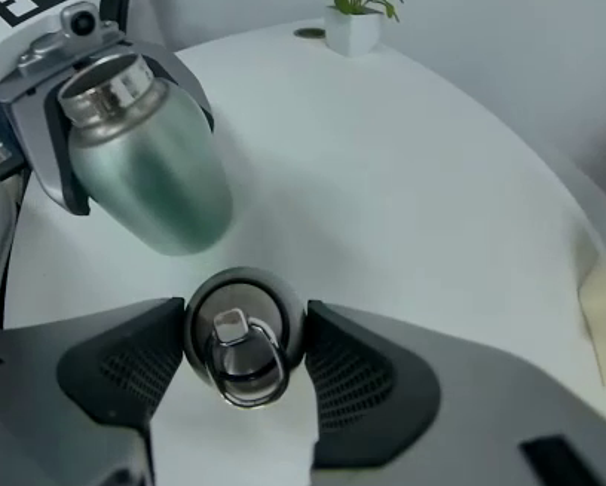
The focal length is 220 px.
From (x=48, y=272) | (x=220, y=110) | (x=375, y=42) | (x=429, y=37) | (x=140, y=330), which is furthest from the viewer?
(x=429, y=37)

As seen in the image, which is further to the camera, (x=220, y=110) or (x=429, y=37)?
(x=429, y=37)

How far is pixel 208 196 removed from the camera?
0.366 feet

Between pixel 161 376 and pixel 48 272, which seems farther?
pixel 48 272

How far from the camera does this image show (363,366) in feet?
0.220

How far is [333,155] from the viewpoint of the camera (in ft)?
0.633

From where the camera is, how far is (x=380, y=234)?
16.7 cm

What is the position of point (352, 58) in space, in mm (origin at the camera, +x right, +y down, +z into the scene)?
(90, -270, 272)

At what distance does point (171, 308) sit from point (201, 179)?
6.1cm

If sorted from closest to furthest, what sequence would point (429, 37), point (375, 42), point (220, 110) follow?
point (220, 110)
point (375, 42)
point (429, 37)

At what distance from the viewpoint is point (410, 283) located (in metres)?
0.155

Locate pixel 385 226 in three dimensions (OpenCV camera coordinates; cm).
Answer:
(6.2, -1.1, 17.0)

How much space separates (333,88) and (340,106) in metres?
0.040

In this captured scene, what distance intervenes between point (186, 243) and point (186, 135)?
72mm

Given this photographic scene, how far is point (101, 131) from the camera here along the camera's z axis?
5.4cm

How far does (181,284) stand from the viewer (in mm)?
140

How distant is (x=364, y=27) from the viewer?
231mm

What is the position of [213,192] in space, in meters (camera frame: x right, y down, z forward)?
(-0.049, -0.027, 0.114)

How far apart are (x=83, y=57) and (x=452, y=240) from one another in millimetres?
304

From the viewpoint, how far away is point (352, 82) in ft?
0.800

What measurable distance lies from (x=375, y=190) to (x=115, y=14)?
0.755 metres

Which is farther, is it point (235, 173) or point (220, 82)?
point (220, 82)
